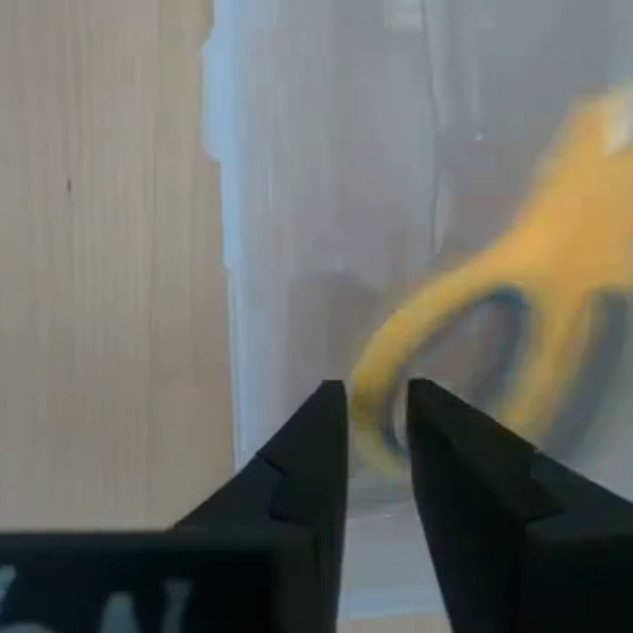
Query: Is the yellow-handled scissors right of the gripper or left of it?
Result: Right
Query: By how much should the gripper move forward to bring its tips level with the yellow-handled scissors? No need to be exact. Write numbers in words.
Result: Six centimetres
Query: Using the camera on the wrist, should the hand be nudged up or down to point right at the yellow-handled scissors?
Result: Up
